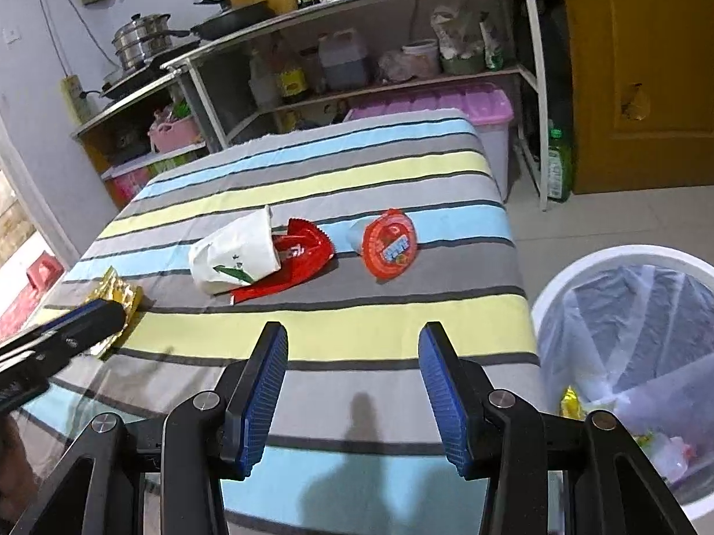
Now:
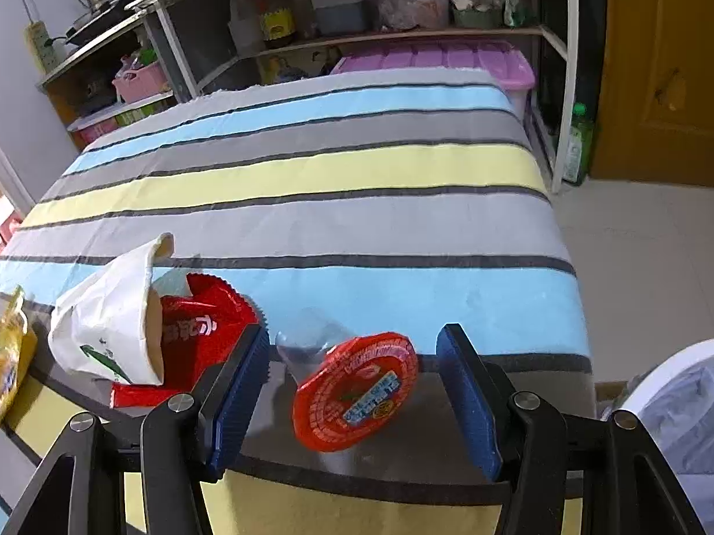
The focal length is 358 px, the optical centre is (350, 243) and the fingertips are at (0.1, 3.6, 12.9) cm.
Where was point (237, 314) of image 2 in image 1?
[316, 241]
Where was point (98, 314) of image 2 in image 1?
[234, 241]
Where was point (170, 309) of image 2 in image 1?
[276, 241]
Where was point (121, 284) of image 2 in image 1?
[249, 223]
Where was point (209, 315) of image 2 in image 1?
[300, 243]
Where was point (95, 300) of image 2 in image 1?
[230, 234]
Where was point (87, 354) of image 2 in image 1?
[218, 271]
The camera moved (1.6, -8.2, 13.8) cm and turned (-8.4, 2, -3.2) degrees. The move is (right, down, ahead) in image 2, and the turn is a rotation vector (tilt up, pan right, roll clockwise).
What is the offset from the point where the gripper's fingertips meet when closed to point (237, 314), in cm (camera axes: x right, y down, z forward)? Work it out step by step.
Same point in image 1: (316, 241)
Lens distortion: small
With the camera's turn undone = (316, 241) rotated by (8.4, -2, 3.2) degrees = (304, 186)
Disparity in y = 186 - 314 = -128 px
Pixels from centre = 186 - 243 = -57 px
Depth = (focal length × move down - pixels from centre × move ahead) / disparity = (358 × (-8.2) - (-57) × 13.8) / (-128) = (-2935.6 - (-786.6)) / (-128) = -2149 / (-128) = 16.8 cm
Right of the camera ≈ -5.6 cm
Down from the camera ≈ 3.5 cm
Offset = (right, down, depth) - fingertips = (-5.6, 3.5, 16.8) - (0.1, 3.6, 12.9) = (-5.7, -0.1, 3.9) cm
Between the fingers? no
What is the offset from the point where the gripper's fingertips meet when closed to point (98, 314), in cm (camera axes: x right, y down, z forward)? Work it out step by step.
Same point in image 1: (234, 241)
Lens distortion: too large to triangulate
Depth by eye ≈ 13.7 cm
Right of the camera ≈ -12.0 cm
Down from the camera ≈ 3.4 cm
Offset = (right, down, depth) - fingertips = (-12.0, 3.4, 13.7) - (0.1, 3.6, 12.9) = (-12.1, -0.2, 0.8) cm
Between the fingers? no
